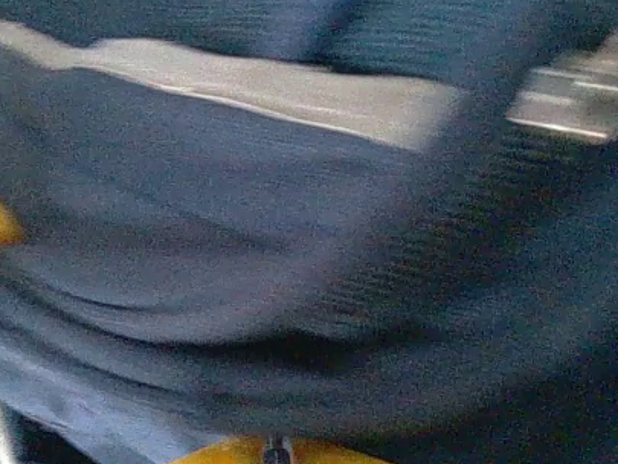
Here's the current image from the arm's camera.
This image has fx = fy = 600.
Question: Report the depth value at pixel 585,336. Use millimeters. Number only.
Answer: 87

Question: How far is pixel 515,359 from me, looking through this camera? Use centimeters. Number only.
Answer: 8.7

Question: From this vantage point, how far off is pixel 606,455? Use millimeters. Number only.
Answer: 90

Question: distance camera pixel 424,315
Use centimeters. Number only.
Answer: 8.9

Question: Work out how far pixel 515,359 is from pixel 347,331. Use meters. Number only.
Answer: 0.024

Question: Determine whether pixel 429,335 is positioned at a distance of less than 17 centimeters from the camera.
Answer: yes

